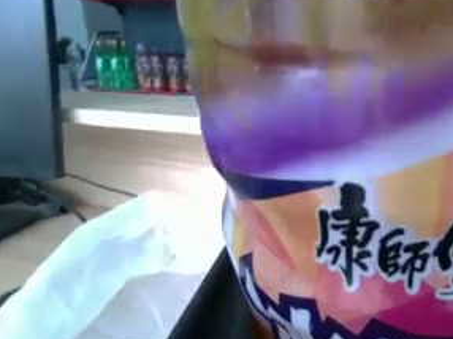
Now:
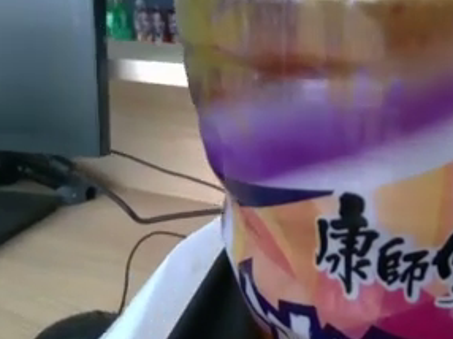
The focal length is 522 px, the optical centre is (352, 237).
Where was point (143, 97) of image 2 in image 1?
[100, 134]
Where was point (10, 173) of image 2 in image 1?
[3, 195]
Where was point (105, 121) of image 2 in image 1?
[56, 152]
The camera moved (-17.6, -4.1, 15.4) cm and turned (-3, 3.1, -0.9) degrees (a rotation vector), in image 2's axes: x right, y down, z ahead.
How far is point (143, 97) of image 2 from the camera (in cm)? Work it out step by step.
In image 1: (100, 134)
Lens distortion: small
Without the rotation = (100, 134) rotated by (3, -3.1, 0.9) degrees = (63, 98)
Parallax in x = 63 - 143 = -80 px
Pixels from centre = 63 - 352 = -289 px
Depth = (focal length * move right - pixels from centre * move ahead) / parallax = (522 * (-17.6) - (-289) * 15.4) / (-80) = (-9187.2 - (-4450.6)) / (-80) = -4736.6 / (-80) = 59.2 cm
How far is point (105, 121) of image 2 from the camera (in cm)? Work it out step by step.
In image 1: (56, 152)
Lens distortion: small
Without the rotation = (56, 152) rotated by (3, -3.1, 0.9) degrees = (16, 115)
Parallax in x = 16 - 105 = -89 px
Pixels from centre = 16 - 352 = -336 px
Depth = (focal length * move right - pixels from centre * move ahead) / parallax = (522 * (-17.6) - (-336) * 15.4) / (-89) = (-9187.2 - (-5174.4)) / (-89) = -4012.8 / (-89) = 45.1 cm
